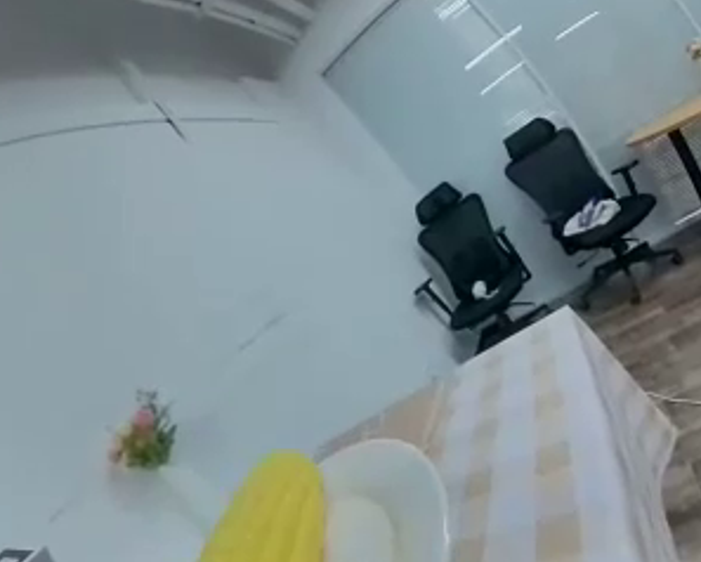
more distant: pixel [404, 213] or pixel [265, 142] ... pixel [404, 213]
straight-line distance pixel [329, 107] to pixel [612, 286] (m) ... 2.4
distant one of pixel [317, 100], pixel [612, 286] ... pixel [317, 100]
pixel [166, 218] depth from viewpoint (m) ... 1.4
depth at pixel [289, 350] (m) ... 1.3
